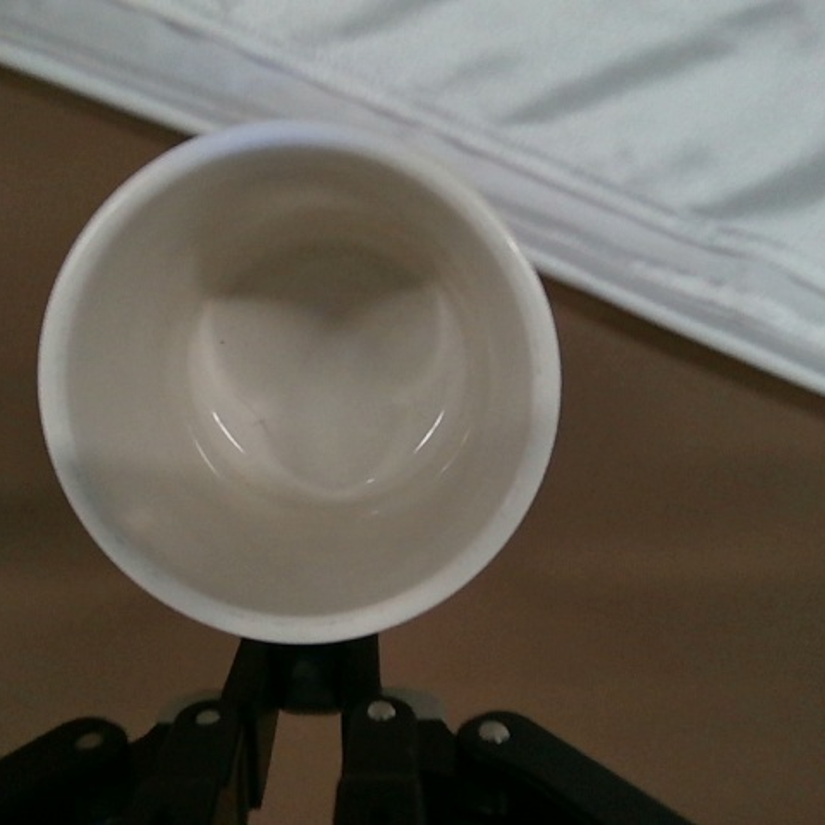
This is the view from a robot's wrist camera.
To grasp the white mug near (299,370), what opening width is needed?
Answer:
About 9.9 cm
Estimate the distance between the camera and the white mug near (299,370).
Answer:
About 19.5 cm
